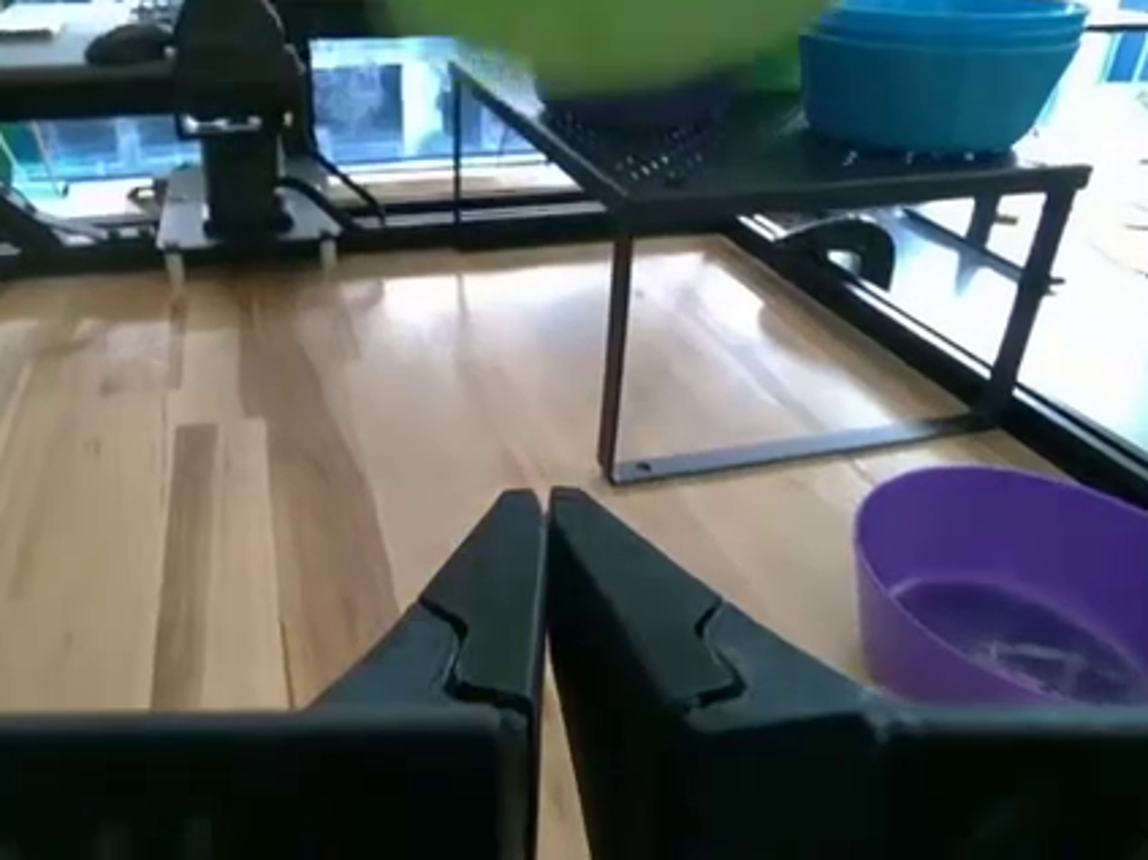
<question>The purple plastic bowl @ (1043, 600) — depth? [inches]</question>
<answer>12.9</answer>
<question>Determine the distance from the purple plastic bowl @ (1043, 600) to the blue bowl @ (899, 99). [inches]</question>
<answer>8.3</answer>
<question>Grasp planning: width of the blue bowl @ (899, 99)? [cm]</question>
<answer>4.5</answer>
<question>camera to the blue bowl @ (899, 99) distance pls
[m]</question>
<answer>0.373</answer>
